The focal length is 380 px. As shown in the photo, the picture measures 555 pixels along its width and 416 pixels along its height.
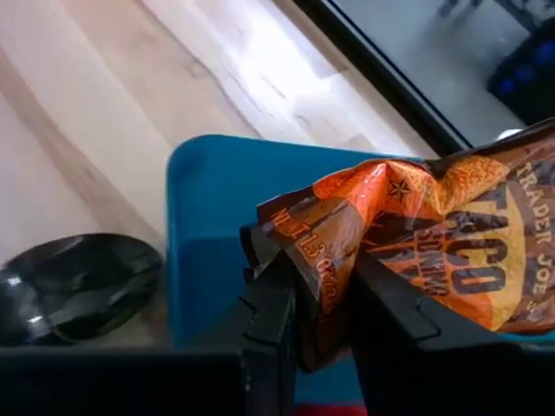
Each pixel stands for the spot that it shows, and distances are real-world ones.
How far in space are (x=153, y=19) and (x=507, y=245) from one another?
10.05 inches

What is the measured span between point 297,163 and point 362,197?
60 mm

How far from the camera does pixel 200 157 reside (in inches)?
5.98

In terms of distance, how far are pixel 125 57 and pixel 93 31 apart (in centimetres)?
2.6

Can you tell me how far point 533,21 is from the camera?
2.27 metres

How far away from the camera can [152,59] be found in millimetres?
241

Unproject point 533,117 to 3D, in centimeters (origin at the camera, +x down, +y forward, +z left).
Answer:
(-53.9, 216.4, -152.2)

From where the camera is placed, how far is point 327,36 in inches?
12.93

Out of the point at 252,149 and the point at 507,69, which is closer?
the point at 252,149

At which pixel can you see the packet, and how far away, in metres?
[322,272], 0.090 metres

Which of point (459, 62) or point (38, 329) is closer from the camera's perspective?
point (38, 329)

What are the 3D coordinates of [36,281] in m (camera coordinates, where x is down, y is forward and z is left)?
(0.029, 0.150, 0.094)

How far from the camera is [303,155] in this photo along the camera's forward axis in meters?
0.16

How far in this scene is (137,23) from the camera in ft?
0.83

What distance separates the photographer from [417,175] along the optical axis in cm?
11.7

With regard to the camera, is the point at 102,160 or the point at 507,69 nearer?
the point at 102,160

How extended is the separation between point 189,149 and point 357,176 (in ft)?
0.23

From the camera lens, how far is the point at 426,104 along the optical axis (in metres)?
0.30
